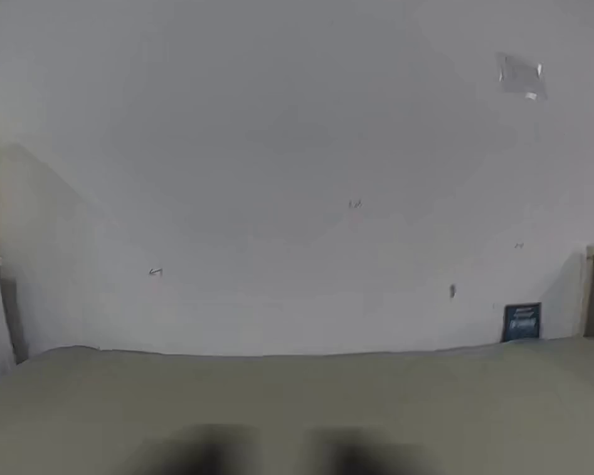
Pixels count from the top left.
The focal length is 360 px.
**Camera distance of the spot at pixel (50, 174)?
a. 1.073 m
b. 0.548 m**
a

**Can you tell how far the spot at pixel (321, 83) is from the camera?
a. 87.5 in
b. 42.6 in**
b

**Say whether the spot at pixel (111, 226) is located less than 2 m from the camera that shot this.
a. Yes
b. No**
a

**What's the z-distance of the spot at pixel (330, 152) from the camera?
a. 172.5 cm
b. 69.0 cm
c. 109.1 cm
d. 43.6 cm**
c

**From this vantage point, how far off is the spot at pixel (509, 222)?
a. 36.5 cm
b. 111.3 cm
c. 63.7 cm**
b

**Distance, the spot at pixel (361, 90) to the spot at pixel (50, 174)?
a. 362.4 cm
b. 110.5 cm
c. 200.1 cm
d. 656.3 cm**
b

